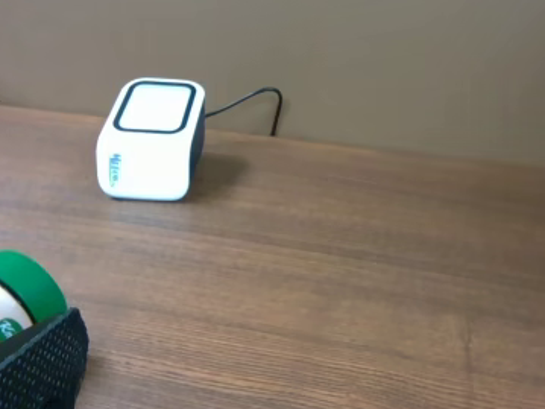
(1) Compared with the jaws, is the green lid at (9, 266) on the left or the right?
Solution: left
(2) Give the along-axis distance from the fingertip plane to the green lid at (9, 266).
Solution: 6.3in
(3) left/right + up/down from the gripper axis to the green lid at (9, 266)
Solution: 7.3in left, 4.2in down
